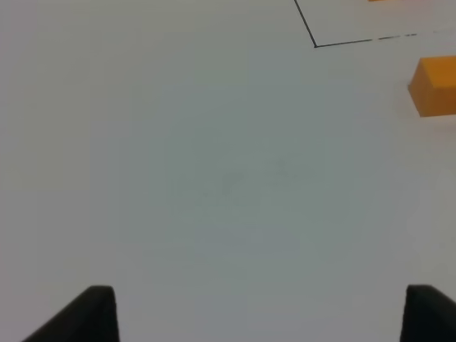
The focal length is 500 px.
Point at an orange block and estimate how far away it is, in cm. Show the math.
Location: (441, 88)
Endpoints: (439, 56), (444, 115)
Size in pixels = √((444 − 439)² + (115 − 56)²) = 59 px
Actual size ≈ 5.2 cm
Depth = focal length × actual size ÷ size in pixels = 500 × 5.2 ÷ 59 = 44.1 cm
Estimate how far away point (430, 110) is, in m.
0.446
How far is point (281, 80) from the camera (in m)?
0.479
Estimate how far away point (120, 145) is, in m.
0.423
